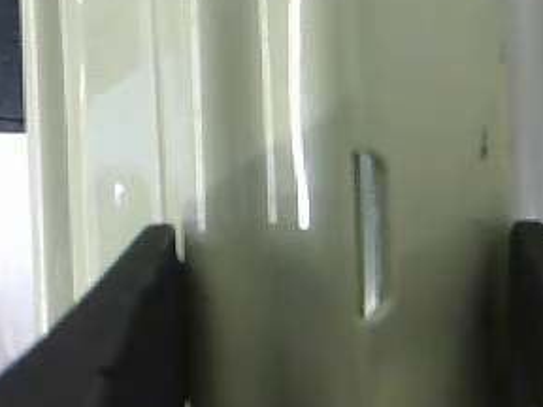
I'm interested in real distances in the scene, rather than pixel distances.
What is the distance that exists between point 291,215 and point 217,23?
23 millimetres

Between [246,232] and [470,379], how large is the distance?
30 mm

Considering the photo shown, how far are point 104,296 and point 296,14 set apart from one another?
35mm

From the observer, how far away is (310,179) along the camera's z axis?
3.84 inches

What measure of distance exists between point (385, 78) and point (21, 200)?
0.378m

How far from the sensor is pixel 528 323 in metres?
0.097

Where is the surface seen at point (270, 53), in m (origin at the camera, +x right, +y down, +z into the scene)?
(0.000, -0.016, 0.099)

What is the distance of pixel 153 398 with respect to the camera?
3.89 inches

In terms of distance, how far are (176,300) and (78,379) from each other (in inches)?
0.86

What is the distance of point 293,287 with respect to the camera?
0.101 metres

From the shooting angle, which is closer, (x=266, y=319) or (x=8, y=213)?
(x=266, y=319)

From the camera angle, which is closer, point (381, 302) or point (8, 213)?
point (381, 302)

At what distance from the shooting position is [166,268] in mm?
105

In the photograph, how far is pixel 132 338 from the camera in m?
0.092

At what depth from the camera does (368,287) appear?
98 millimetres

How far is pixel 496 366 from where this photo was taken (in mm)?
110

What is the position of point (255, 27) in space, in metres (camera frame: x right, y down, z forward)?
(-0.002, -0.019, 0.101)

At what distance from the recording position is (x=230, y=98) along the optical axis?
0.102m

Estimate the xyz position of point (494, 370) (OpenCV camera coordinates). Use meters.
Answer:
(0.026, 0.019, 0.110)

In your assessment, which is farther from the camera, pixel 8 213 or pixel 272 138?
pixel 8 213
